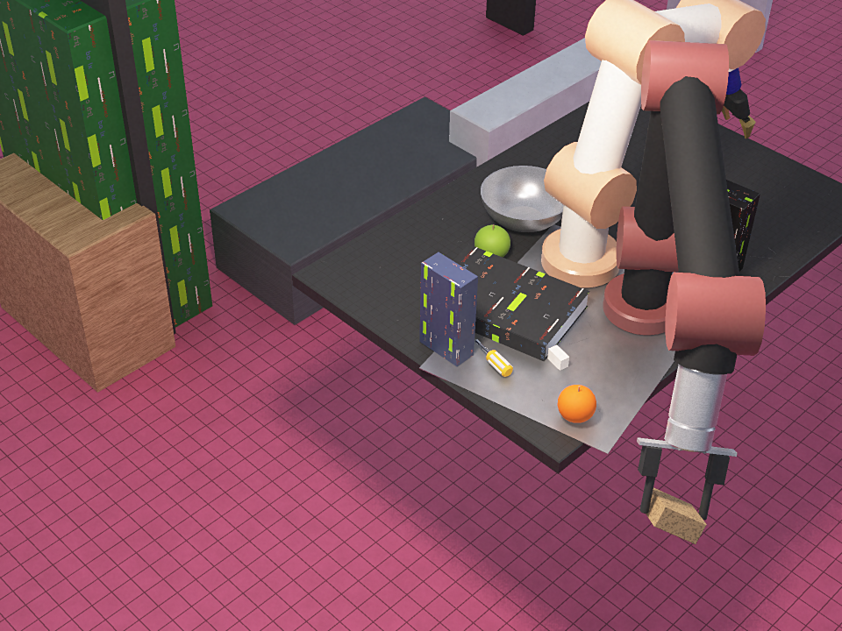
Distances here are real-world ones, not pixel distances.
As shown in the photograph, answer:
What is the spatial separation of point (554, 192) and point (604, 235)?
120 millimetres

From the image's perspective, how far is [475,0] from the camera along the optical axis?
463.8 cm

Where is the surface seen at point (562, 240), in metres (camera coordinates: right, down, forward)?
(0.247, -0.131, 2.242)

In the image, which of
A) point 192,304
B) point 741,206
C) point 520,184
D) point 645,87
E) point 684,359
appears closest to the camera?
point 684,359

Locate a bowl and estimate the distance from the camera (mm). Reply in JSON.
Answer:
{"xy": [520, 199], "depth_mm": 2423}

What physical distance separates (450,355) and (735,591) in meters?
1.018

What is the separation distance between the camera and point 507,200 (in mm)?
2416

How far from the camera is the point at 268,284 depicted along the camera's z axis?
10.852ft

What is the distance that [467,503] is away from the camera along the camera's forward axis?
9.449 feet

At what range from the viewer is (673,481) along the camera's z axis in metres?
2.937

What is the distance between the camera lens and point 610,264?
2.240 meters

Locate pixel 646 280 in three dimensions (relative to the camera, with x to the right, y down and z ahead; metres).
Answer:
(0.371, -0.058, 2.109)

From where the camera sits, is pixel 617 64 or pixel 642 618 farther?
pixel 642 618

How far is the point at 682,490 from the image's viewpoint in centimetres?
291.8

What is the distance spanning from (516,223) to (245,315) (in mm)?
1229

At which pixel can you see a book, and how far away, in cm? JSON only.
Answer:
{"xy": [521, 303], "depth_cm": 215.9}

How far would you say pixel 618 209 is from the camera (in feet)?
7.116

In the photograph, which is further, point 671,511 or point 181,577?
point 181,577

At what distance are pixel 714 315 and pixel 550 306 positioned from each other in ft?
1.819
